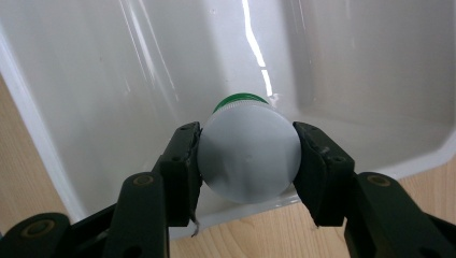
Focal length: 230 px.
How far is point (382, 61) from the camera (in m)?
0.145
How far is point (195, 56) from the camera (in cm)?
20.5
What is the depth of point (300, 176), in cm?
8.9
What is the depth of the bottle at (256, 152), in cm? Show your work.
Actual size ~ 3.8 cm
Edges: (199, 147), (300, 156)
Size in the image = sqrt((300 - 199)**2 + (156 - 147)**2) = 101 px
Depth = focal length * actual size / size in the image = 230 * 3.8 / 101 = 8.7 cm
